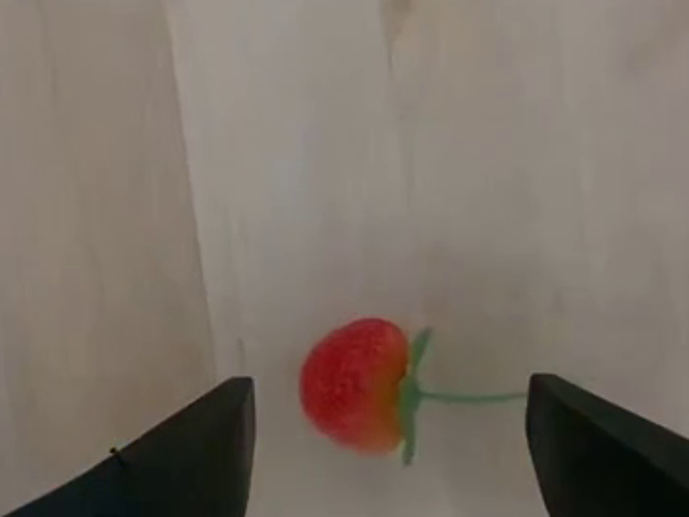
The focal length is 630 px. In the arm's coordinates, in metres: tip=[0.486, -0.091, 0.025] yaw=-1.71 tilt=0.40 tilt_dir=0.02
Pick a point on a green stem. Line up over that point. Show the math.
Green stem: at (471, 398)
Where the gripper would land: (387, 390)
Gap right in the picture ≈ 0.019 m
Gap up in the picture ≈ -0.003 m
Picture right, in the arm's axes = (cos(yaw), sin(yaw)) = (cos(-1.71), sin(-1.71)) = (-0.139, -0.990)
Picture up, in the arm's axes = (-sin(yaw), cos(yaw)) = (0.990, -0.139)
Move = gap right * picture right + gap up * picture up = 0.019 * (-0.139, -0.990) + (-0.003) * (0.990, -0.139) = (-0.006, -0.018) m
Target = tip + move = (0.486, -0.091) + (-0.006, -0.018) = (0.480, -0.109) m
Length of the move = sqrt((-0.006)^2 + (-0.018)^2) = 0.019 m
Already lined up (within 0.02 m)? 0.019 < 0.02, so yes
